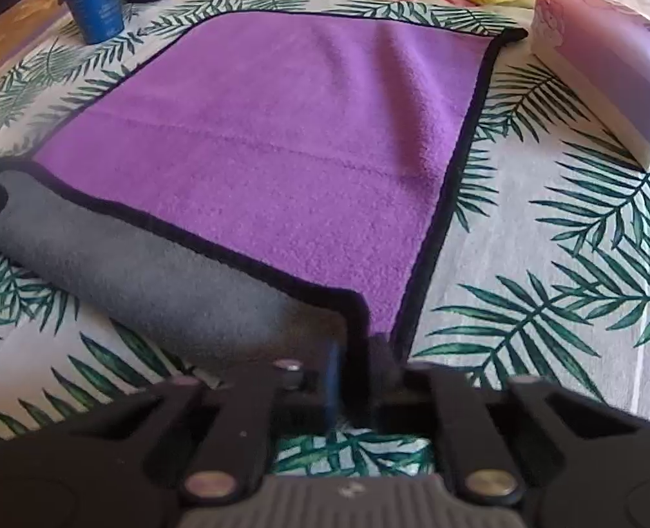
Report the depth value at the point at (455, 35). I need it in mm. Roughly is fine.
331
How long would a straight line from the point at (455, 35) to the point at (70, 239) be, in mm? Roughly is fine.
306
Need the closer of the point at (465, 85) and the point at (70, 239) to the camera.
point at (70, 239)
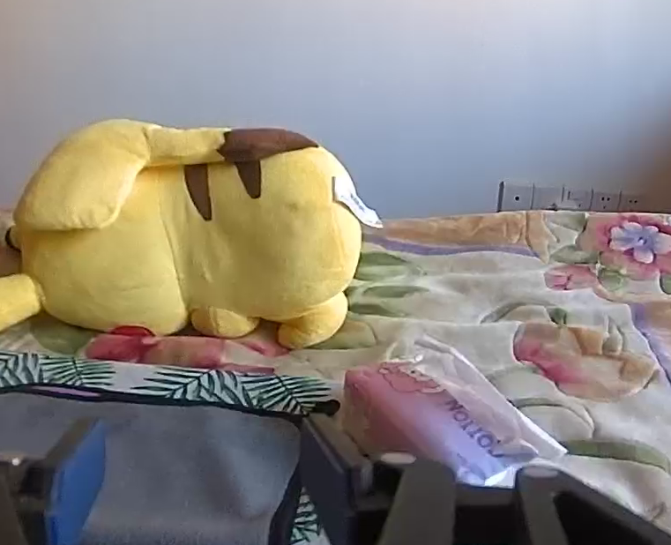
Report the depth value at the point at (194, 459). I need it in mm. Roughly is fine.
456
How long would a straight line from the point at (527, 78) to the point at (194, 459) be, in mm? Roughly is fine.
1364
Need the closer of the point at (359, 294) and the point at (527, 78) to the camera.
point at (359, 294)
